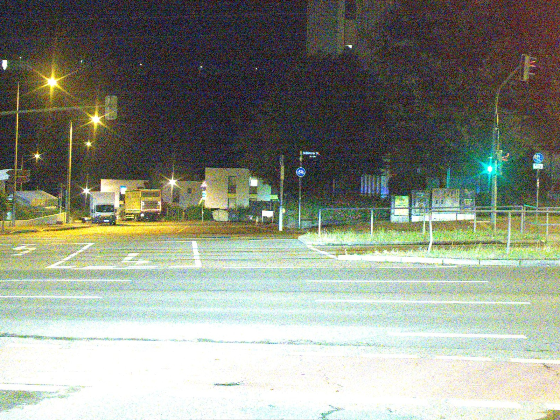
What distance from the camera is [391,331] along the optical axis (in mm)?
13703

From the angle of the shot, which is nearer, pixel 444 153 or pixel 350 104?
pixel 444 153

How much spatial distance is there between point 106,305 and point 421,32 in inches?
1565

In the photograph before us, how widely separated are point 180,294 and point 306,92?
41.9 meters

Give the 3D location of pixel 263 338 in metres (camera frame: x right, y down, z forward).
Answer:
(-0.18, 1.38, 12.92)

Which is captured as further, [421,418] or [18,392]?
[18,392]

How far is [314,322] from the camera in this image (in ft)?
47.8

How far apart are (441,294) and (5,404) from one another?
34.8 ft

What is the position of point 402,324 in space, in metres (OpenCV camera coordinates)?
(1.47, 1.36, 14.45)

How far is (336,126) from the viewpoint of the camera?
5803cm

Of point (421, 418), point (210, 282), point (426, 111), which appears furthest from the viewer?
point (426, 111)

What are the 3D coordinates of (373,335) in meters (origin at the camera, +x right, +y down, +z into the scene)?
(1.05, 1.39, 13.46)

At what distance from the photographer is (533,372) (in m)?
10.9

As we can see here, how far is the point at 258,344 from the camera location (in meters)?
12.5

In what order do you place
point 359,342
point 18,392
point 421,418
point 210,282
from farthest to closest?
point 210,282 → point 359,342 → point 18,392 → point 421,418

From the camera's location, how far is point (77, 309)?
50.8 feet

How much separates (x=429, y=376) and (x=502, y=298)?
740 cm

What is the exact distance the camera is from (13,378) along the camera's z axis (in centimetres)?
977

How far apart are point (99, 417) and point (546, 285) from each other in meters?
12.9

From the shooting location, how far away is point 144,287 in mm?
19058

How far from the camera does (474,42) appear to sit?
53.4m

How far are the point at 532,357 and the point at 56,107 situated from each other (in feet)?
139

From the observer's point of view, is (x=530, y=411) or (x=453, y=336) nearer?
(x=530, y=411)
